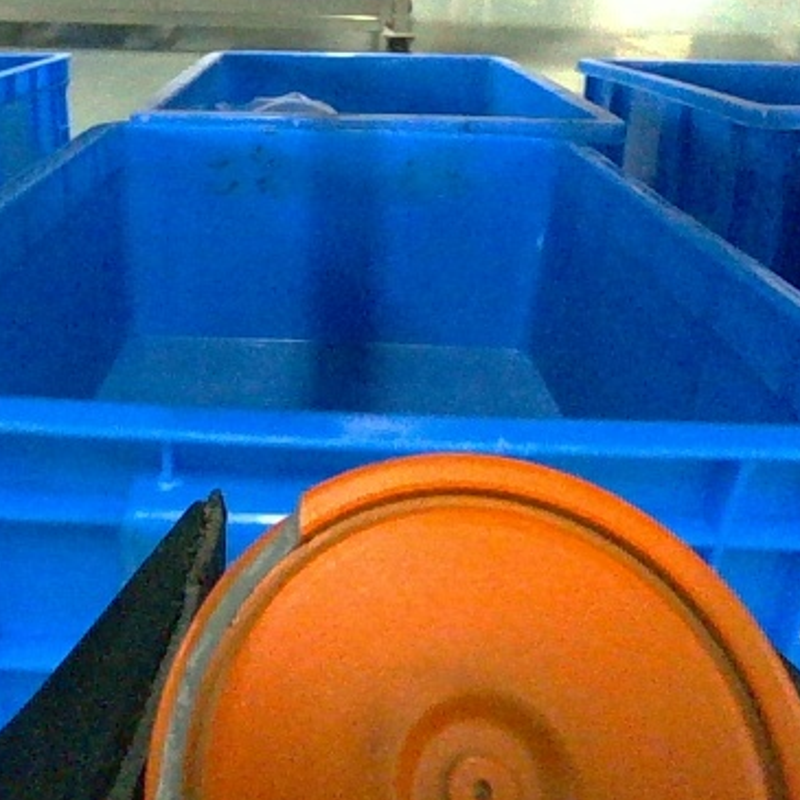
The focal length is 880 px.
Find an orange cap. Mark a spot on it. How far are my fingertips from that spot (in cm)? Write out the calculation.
Where the fingertips would meet: pixel (384, 524), depth ≈ 10.1 cm
Orange cap: pixel (487, 660), depth ≈ 6.2 cm
Ahead = object depth - fingertip depth = 6.2 - 10.1 = -3.9 cm
Right of the fingertips ≈ 0.4 cm
Down from the fingertips ≈ 0.1 cm
Straight-line distance = √(ahead² + right² + down²) = √((-3.9)² + 0.4² + 0.1²) = 3.9 cm
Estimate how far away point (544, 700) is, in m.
0.071
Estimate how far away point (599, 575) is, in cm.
6.8
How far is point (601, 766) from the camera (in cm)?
6.8
